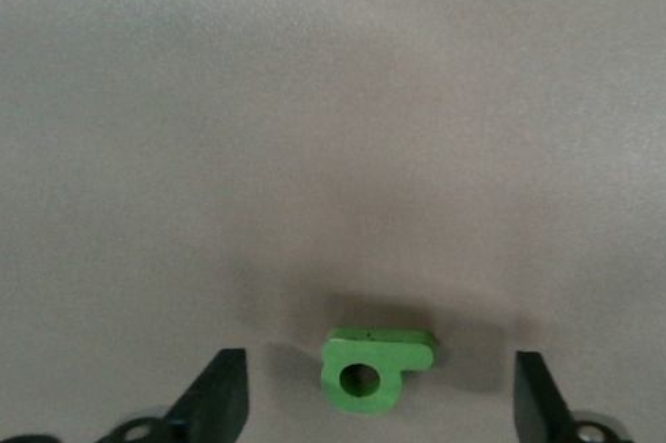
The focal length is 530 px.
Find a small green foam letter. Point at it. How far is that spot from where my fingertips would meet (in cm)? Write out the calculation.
Where the fingertips would meet: pixel (380, 388), depth ≈ 16.4 cm
Small green foam letter: pixel (374, 362), depth ≈ 15.2 cm
Forward = object depth − fingertip depth = 15.2 − 16.4 = -1.2 cm
Right of the fingertips ≈ -0.1 cm
Down from the fingertips ≈ -1.2 cm
Distance = √(forward² + right² + down²) = √((-1.2)² + (-0.1)² + (-1.2)²) = 1.7 cm
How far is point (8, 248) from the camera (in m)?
0.16
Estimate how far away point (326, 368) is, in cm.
15.3
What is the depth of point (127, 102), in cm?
15.2
